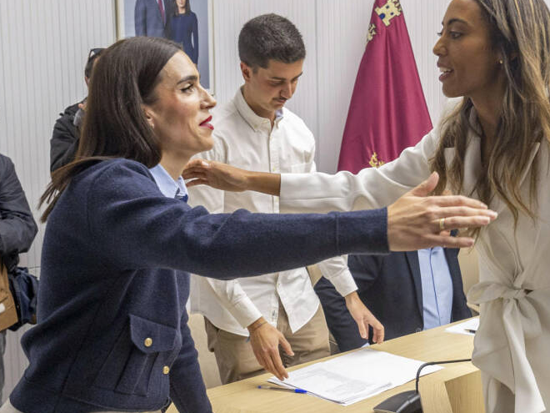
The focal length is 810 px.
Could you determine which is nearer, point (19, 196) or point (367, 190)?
point (367, 190)

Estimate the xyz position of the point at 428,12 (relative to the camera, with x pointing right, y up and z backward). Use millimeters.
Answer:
(865, 1090, -4588)

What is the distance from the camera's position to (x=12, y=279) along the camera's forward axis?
3.17m

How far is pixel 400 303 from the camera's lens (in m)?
3.39

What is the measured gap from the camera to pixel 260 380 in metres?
2.12

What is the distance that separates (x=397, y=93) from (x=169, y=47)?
2.99 metres

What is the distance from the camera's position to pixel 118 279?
131cm

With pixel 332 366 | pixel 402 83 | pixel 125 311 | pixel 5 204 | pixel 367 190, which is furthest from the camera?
pixel 402 83

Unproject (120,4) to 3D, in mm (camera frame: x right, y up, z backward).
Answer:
(-693, 908, -3824)

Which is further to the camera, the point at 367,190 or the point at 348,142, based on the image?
the point at 348,142

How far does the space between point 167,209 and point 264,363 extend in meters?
0.93

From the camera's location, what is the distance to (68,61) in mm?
3794

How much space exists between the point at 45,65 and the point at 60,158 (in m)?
0.83

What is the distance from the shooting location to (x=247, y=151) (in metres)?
2.76

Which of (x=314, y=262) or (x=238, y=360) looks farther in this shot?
(x=238, y=360)

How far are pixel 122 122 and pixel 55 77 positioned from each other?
2.49 metres

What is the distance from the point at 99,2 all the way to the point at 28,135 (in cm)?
68

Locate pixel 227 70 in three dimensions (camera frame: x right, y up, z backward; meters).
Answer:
(-0.23, 0.67, -4.13)

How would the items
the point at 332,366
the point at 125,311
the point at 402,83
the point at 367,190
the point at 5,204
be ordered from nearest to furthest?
1. the point at 125,311
2. the point at 367,190
3. the point at 332,366
4. the point at 5,204
5. the point at 402,83

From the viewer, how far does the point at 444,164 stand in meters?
1.63

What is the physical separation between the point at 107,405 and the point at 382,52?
3351 mm

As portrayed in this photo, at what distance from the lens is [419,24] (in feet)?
15.1

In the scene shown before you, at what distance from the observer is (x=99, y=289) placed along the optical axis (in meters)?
1.30
